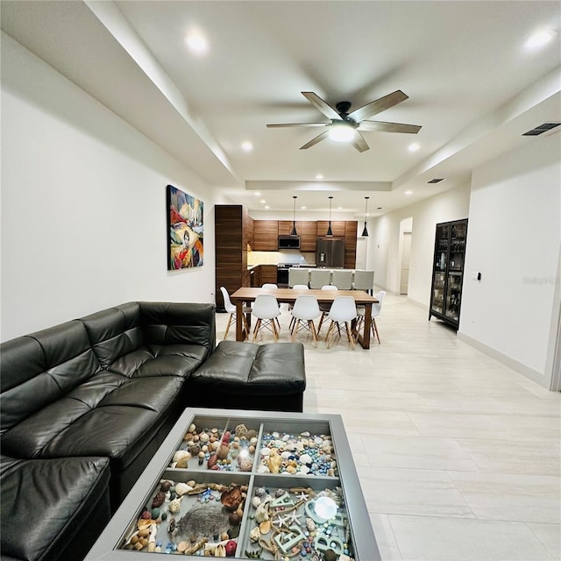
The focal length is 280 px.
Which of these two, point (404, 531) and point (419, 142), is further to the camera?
point (419, 142)

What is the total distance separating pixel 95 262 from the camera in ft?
8.04

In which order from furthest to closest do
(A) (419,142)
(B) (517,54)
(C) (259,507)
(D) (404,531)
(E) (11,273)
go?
(A) (419,142)
(B) (517,54)
(E) (11,273)
(D) (404,531)
(C) (259,507)

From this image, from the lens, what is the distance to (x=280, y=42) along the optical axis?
2.04 metres

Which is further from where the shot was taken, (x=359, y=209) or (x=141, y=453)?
(x=359, y=209)

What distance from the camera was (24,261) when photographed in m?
1.81

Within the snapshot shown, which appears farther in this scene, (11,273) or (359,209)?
(359,209)

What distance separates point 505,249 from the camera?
3.64 metres

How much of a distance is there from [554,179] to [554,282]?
1.10 metres

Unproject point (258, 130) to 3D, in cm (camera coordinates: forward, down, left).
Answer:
(354, -192, 28)

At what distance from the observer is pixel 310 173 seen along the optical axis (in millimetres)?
5492

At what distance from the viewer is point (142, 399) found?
1769 millimetres

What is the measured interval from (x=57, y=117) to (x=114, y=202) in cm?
79

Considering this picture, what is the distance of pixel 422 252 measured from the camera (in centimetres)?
682

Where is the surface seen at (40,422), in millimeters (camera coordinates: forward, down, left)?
(1488, 762, 1283)

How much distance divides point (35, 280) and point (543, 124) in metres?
4.67

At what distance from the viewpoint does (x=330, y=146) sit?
13.2 ft

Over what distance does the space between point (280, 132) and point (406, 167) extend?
2.73 metres

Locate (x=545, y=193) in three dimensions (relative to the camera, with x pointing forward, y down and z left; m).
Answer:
(3.06, -0.96, -2.92)

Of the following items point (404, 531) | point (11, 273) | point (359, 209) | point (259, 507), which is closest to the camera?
point (259, 507)

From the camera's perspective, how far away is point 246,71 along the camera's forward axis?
2365 mm

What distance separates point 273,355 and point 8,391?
71.1 inches

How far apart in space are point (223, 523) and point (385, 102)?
9.50ft
